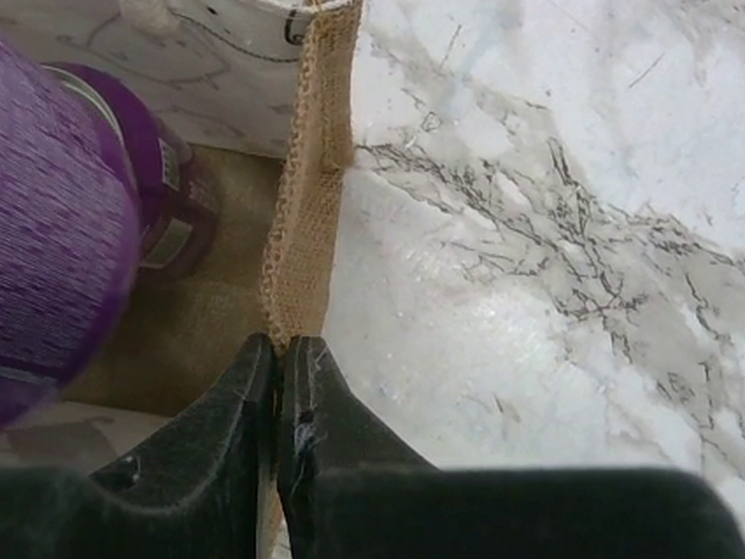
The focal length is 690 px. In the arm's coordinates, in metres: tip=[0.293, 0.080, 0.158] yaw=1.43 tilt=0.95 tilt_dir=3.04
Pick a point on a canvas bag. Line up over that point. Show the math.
Canvas bag: pixel (244, 70)
Going straight down, the gripper lands at: (311, 329)
Gap right in the image: about -0.012 m
Gap up in the image: about 0.071 m
Image right, in the arm's axes = (cos(yaw), sin(yaw)) = (cos(1.43), sin(1.43)) = (0.140, 0.990)
Image up, in the arm's axes = (-sin(yaw), cos(yaw)) = (-0.990, 0.140)
Move = gap right * image right + gap up * image up = -0.012 * (0.140, 0.990) + 0.071 * (-0.990, 0.140) = (-0.072, -0.002) m
New position = tip + move = (0.293, 0.080) + (-0.072, -0.002) = (0.221, 0.078) m
Distance to move = sqrt((-0.072)^2 + (-0.002)^2) = 0.072 m
Lined up to begin with (within 0.02 m)? 0.072 >= 0.02, so no
